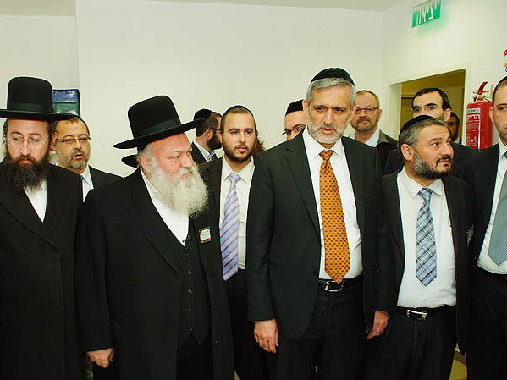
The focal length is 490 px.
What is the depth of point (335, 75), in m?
1.725
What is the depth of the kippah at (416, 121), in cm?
194.0
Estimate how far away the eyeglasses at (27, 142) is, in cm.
170.0
